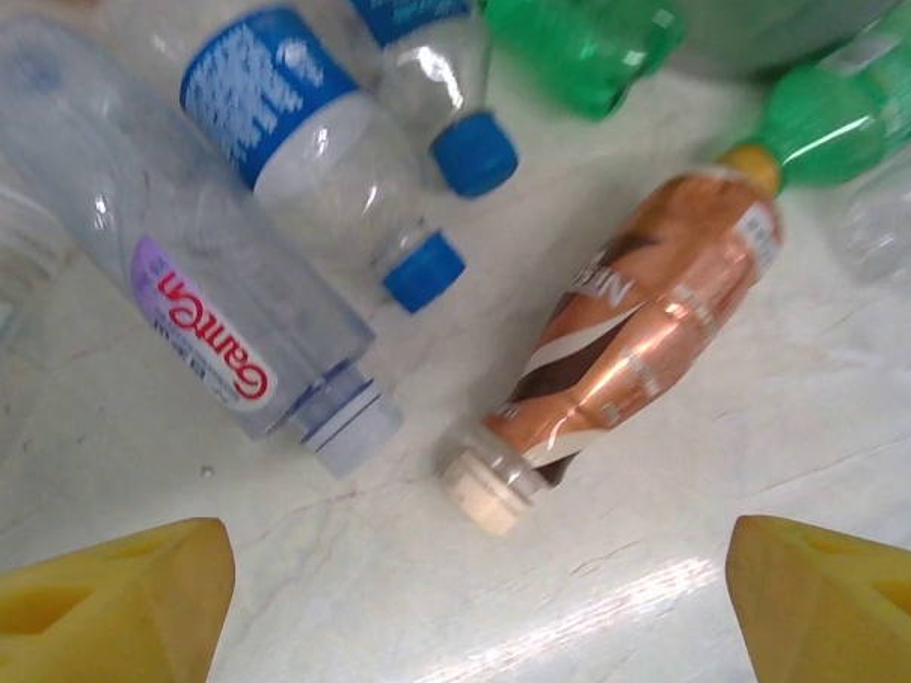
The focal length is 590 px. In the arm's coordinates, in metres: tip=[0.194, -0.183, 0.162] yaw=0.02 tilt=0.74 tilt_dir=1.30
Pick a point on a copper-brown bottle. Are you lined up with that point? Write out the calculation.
Copper-brown bottle: pixel (649, 339)
Spot straight below the gripper: (380, 506)
Error right in the image ≈ 0.087 m
Error up in the image ≈ 0.057 m
Image right, in the arm's axes = (cos(yaw), sin(yaw)) = (cos(0.02), sin(0.02)) = (1.000, 0.020)
Image up, in the arm's axes = (-sin(yaw), cos(yaw)) = (-0.020, 1.000)
Move = error right * image right + error up * image up = 0.087 * (1.000, 0.020) + 0.057 * (-0.020, 1.000) = (0.086, 0.059) m
New position = tip + move = (0.194, -0.183) + (0.086, 0.059) = (0.280, -0.124) m
Distance to move = sqrt(0.086^2 + 0.059^2) = 0.104 m
Lined up (within 0.02 m)? 0.104 >= 0.02, so no
